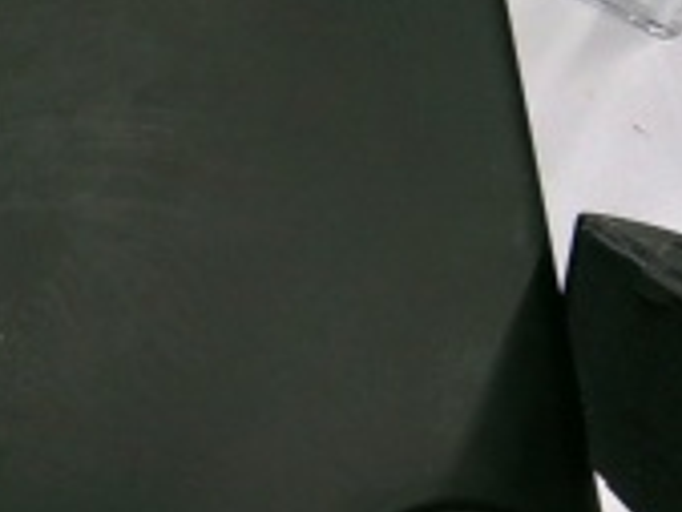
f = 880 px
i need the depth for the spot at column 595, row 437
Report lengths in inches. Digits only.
3.7
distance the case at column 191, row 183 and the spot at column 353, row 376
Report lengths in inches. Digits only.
1.0
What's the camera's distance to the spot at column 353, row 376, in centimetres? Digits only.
8.7
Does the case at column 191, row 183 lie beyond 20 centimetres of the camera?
no
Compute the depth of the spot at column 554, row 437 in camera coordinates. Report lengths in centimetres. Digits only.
9.0
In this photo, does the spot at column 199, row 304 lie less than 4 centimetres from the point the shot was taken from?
no
